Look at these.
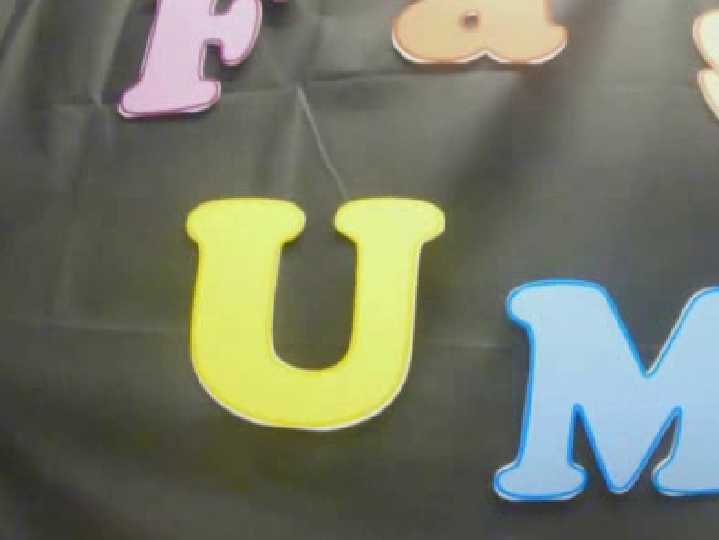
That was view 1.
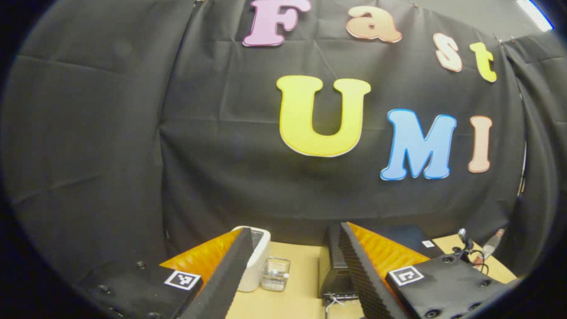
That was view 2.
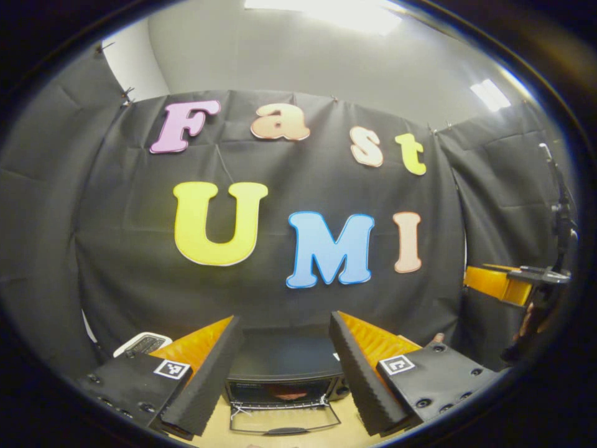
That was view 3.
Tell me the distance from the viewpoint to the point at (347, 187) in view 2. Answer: 27.9 in, roughly.
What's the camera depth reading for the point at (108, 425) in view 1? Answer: Depth: 29.7 in.
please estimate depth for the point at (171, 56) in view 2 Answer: It's 25.5 in away.
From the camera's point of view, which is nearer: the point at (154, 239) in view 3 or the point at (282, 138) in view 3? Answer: The point at (154, 239) in view 3 is closer.
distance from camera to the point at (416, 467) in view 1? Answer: 26.8 in or so.
